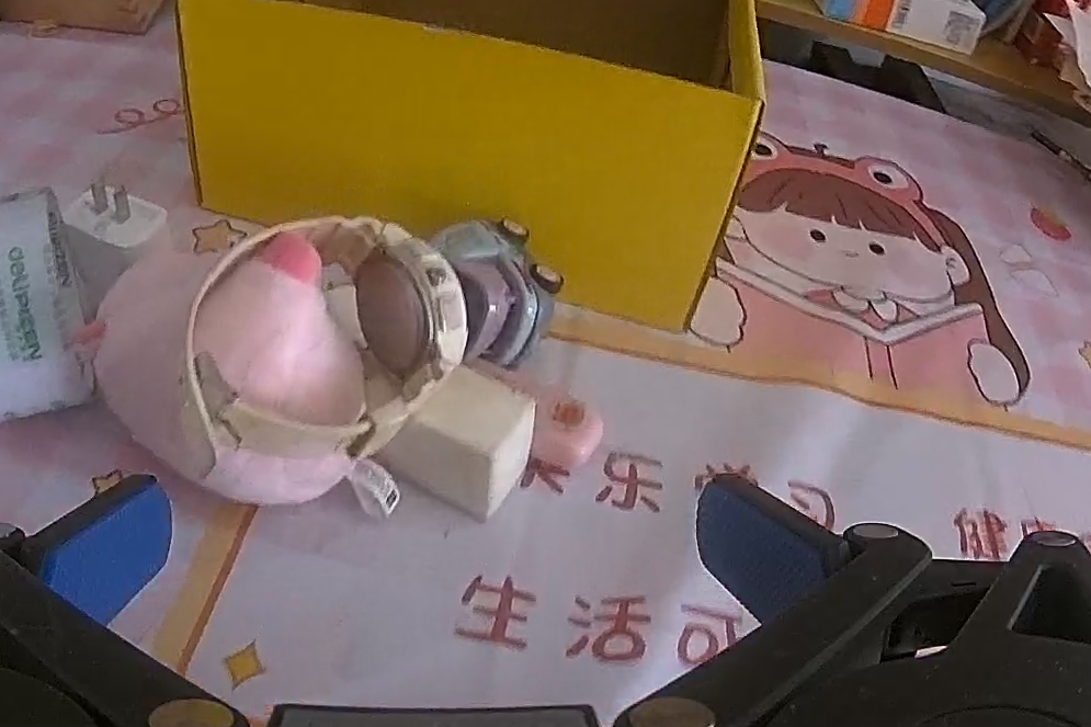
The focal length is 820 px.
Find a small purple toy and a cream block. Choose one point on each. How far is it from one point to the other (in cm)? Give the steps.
Small purple toy: pixel (508, 287), depth ≈ 30.6 cm
Cream block: pixel (469, 435), depth ≈ 25.9 cm
Gap across the image ≈ 5.0 cm
Depth gap = 30.6 - 25.9 = 4.7 cm
Straight-line distance = √(gap across the image² + depth gap²) = √(5.0² + 4.7²) = 6.9 cm
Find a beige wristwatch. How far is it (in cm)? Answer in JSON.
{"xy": [393, 315], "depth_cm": 25.8}
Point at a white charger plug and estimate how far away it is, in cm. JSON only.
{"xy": [115, 227], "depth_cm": 30.7}
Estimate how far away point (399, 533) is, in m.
0.274
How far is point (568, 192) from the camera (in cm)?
32.3
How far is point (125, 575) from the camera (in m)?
0.110
